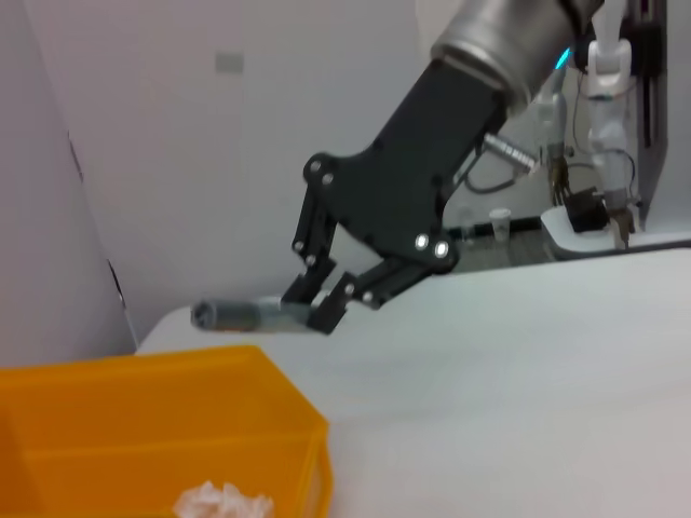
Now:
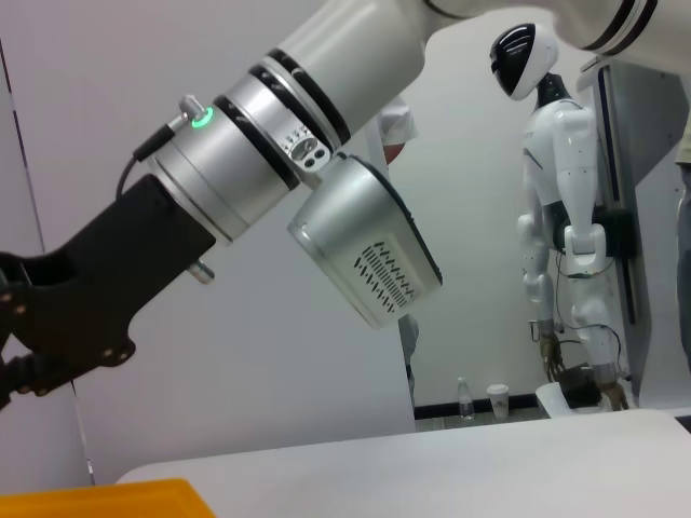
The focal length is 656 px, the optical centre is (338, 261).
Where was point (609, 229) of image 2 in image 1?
[636, 45]
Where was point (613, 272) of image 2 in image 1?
[633, 92]
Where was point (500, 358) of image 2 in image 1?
[504, 183]
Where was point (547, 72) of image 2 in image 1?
out of view
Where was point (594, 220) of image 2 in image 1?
[621, 35]
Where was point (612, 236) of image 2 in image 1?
[638, 53]
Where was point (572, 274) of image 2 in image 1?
[593, 96]
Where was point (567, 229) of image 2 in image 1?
[592, 45]
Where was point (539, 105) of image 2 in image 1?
out of view
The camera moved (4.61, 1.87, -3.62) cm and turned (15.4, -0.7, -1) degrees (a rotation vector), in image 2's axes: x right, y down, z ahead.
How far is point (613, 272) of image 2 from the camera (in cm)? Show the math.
Same point in image 1: (633, 92)
Lens distortion: small
Corrected for the turn = (633, 92) rotated by (-15.4, 0.7, 1) degrees = (635, 277)
Disparity in x = 635 - 613 = 22 px
Pixels from centre = 635 - 338 = 297 px
Depth = (focal length * move right - pixels from centre * move ahead) / disparity = (656 * 4.61 - 297 * (-3.62)) / 22 = (3024.16 - (-1075.14)) / 22 = 4099.3 / 22 = 186.3 cm
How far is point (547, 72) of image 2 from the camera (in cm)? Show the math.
Same point in image 1: out of view, so can't triangulate
Estimated depth ≈ 185.7 cm
